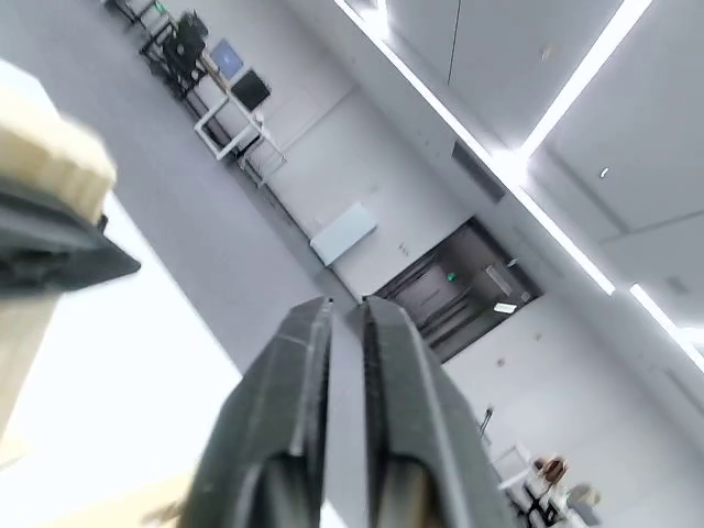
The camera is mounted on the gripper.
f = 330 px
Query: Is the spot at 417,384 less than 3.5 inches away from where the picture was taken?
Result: Yes
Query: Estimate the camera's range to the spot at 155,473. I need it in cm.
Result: Approx. 27.3 centimetres
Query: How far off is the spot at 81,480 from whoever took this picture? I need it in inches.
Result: Approx. 8.9 inches
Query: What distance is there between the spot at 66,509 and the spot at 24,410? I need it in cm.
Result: Approx. 7.4 centimetres
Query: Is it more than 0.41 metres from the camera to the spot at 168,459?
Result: No
